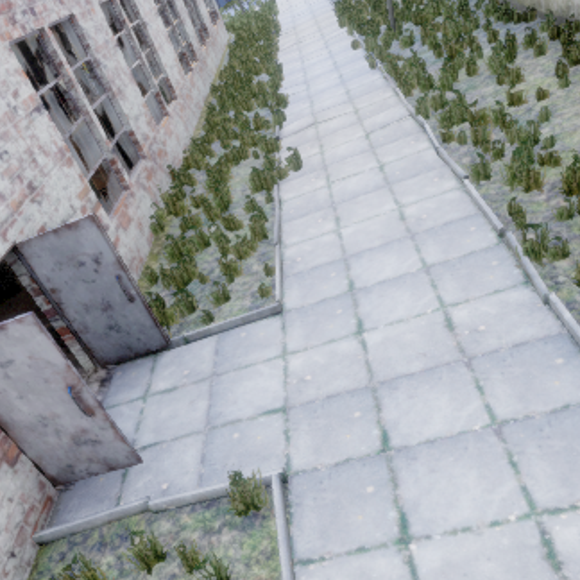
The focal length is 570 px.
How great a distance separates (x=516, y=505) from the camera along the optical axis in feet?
14.7

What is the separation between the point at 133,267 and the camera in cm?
1089

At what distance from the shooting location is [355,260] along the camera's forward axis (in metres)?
8.65

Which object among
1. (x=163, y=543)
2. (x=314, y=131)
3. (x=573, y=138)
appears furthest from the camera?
(x=314, y=131)

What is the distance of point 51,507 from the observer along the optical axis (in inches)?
245

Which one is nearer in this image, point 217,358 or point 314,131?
point 217,358

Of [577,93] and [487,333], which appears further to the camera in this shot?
[577,93]

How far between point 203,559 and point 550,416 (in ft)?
11.0

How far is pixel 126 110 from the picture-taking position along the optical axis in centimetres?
1350

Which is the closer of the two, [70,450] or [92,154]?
[70,450]

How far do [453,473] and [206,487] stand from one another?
239 centimetres

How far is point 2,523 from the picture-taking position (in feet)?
17.8

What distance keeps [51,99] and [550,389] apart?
31831 millimetres

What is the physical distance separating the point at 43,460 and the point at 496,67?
11.9 meters

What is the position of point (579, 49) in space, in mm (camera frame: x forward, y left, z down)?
(11863, -5404, -4428)

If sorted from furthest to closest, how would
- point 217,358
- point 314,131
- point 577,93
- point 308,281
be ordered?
point 314,131 → point 577,93 → point 308,281 → point 217,358

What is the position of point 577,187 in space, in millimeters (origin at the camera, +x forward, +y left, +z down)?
(7980, -3726, -1279)

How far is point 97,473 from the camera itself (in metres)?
6.33

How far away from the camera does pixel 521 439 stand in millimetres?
5010

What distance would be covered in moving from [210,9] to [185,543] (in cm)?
3240

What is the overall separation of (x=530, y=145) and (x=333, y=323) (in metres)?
4.59

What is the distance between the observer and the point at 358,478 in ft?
17.1

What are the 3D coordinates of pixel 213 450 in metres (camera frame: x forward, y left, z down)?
(6.20, 0.86, 1.81)
